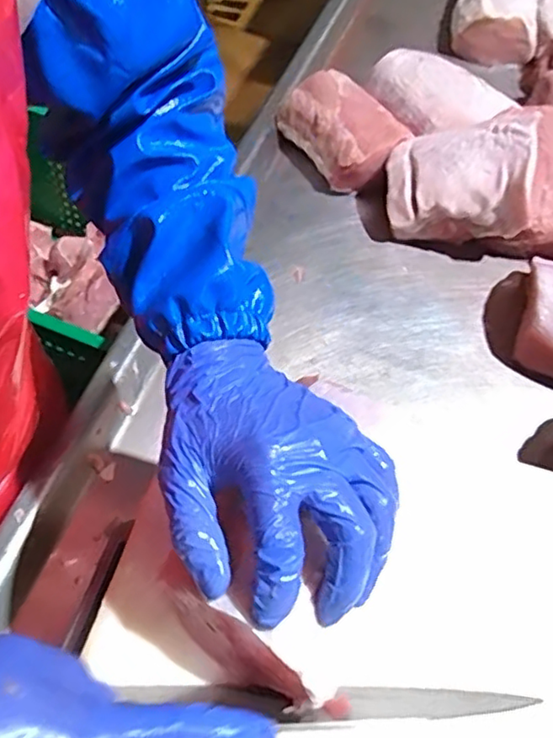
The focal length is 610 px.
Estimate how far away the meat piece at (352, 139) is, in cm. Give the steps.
Edges: (291, 90), (380, 172)
Physical span ≈ 14.9 cm
Span in the image = √((380 - 291)² + (172 - 90)²) = 121 px
Distance from the camera = focal length · physical span / span in the image = 610 · 14.9 / 121 = 75.1 cm
